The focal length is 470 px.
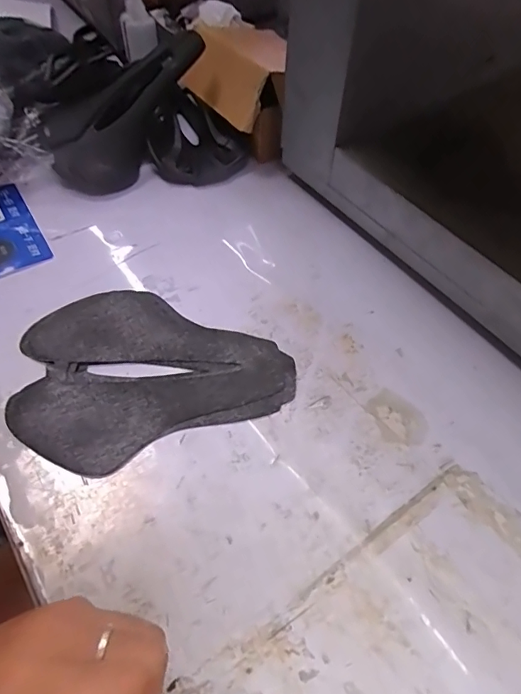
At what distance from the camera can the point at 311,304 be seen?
0.521 meters

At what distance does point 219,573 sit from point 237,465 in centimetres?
8.7

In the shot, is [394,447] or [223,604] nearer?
[223,604]

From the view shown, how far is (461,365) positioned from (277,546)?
0.259 meters

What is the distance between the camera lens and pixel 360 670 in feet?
1.084

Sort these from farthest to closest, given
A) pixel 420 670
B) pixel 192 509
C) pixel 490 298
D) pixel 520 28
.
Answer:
pixel 520 28
pixel 490 298
pixel 192 509
pixel 420 670

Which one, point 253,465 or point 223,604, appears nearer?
point 223,604

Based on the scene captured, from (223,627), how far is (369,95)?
1.749ft

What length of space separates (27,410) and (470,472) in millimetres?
400

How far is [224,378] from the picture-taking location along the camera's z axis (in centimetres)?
45.7

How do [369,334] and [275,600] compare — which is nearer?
[275,600]

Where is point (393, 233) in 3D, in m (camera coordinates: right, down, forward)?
(0.147, -0.125, 0.522)

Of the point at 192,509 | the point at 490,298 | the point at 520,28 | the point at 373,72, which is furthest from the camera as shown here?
the point at 520,28

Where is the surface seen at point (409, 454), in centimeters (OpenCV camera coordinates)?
(13.3, 9.6, 42.3)

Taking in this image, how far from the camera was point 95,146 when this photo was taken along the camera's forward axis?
0.608m

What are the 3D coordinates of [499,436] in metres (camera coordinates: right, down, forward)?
(0.220, 0.083, 0.437)

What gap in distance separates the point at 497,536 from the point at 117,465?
32.1 centimetres

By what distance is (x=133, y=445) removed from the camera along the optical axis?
16.45 inches

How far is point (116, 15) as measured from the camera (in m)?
0.704

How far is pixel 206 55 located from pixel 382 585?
1.997ft

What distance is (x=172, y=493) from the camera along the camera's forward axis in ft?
1.305

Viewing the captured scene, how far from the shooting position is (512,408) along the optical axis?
0.455 meters

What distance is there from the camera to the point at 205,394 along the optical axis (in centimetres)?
44.5
